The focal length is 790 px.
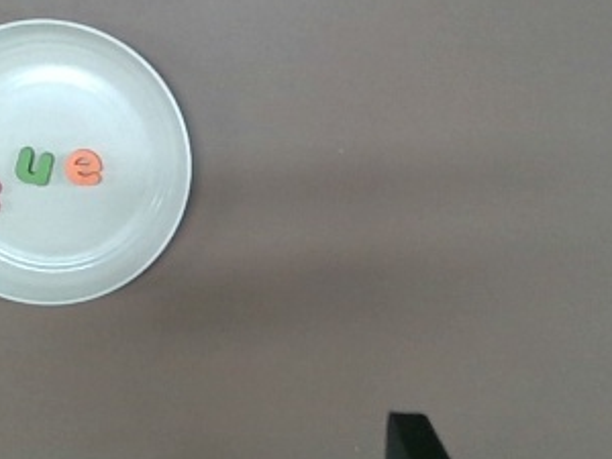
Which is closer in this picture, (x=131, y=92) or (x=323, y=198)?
(x=131, y=92)

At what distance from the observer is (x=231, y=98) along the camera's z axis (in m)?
0.547

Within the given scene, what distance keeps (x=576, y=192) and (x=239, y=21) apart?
0.270 metres

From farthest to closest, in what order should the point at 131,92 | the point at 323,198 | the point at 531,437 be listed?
the point at 531,437 → the point at 323,198 → the point at 131,92

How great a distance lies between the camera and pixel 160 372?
1.935 feet

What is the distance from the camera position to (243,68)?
543mm

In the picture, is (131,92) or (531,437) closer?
(131,92)

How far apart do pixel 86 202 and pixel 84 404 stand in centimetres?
15.5

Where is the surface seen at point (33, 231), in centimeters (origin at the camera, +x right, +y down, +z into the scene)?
(-19.4, 0.2, 54.9)

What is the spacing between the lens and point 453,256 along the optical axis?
591mm

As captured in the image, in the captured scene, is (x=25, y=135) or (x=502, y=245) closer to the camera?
(x=25, y=135)

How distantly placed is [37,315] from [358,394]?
243 mm

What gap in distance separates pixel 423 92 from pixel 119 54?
0.700ft

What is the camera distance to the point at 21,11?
516 millimetres

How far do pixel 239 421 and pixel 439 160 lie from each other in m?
0.242

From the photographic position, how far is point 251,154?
1.832 ft

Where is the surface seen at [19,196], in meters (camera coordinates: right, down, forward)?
(-0.203, -0.023, 0.542)

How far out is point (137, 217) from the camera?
55.0 cm

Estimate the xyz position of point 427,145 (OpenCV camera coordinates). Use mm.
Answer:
(85, -60, 570)

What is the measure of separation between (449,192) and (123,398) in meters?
0.283

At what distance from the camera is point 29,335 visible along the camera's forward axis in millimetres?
573

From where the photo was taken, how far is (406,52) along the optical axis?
1.814ft

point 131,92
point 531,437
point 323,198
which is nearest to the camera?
point 131,92
